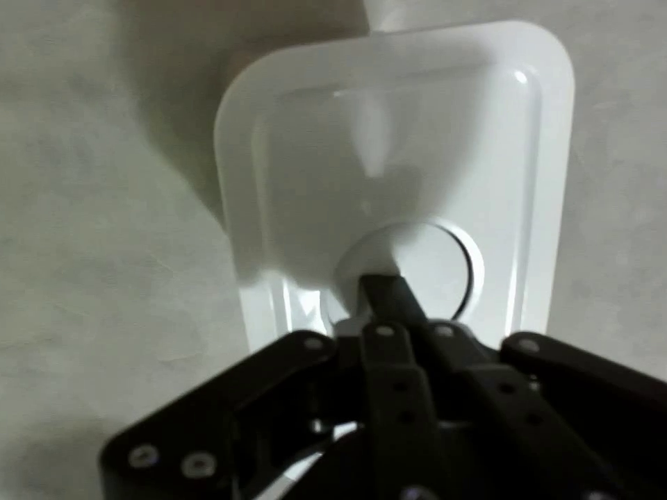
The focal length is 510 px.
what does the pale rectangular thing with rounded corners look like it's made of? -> it looks like it's made of smooth, shiny plastic.
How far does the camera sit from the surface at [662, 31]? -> 33.0cm.
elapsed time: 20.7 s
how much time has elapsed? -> 20.7 s
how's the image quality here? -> a bit soft and grainy
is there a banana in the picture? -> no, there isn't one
